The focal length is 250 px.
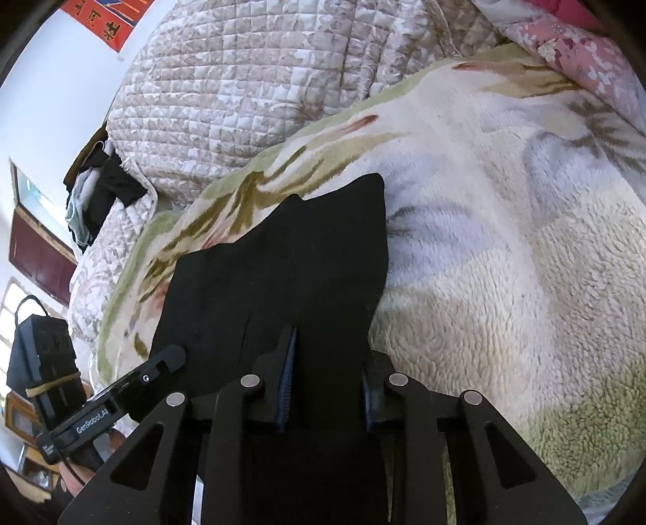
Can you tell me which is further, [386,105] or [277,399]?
[386,105]

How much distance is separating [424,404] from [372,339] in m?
0.053

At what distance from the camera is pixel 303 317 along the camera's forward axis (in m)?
0.126

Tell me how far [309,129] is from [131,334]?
1.476 feet

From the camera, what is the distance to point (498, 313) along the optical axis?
0.281 feet

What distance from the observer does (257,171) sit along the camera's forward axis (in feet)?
1.267

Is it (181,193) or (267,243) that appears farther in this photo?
(181,193)

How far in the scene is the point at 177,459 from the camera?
0.141ft

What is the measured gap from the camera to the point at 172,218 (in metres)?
0.551

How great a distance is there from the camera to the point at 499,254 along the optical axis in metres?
0.100

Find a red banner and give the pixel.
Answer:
(102,20)

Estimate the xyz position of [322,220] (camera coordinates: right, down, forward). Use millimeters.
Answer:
(1, -33, 164)

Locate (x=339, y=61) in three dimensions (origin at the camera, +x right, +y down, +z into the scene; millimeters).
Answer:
(29, -339, 298)

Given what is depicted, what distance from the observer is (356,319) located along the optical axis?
117 millimetres

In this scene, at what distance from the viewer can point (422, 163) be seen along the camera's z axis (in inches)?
6.51

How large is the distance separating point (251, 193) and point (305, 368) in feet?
1.039

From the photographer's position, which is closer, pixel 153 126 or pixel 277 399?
pixel 277 399

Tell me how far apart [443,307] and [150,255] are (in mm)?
597
